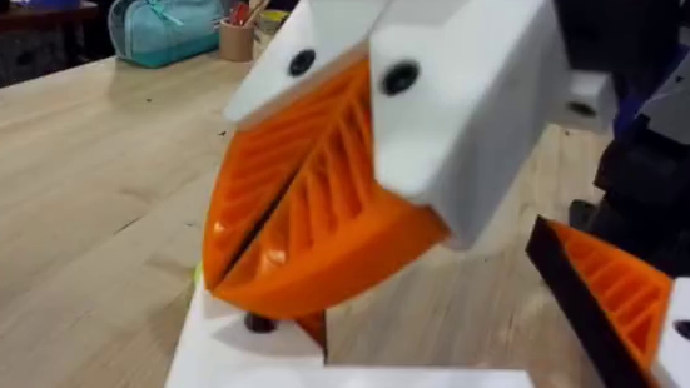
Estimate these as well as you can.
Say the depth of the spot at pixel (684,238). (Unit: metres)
0.373 metres
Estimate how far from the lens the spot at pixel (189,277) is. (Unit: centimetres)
34.6 centimetres
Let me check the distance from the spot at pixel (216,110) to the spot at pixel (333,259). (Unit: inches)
21.8 inches
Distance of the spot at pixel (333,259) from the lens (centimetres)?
8.1 centimetres
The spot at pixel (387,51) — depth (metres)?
0.093 metres
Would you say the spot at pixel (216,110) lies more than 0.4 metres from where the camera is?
yes
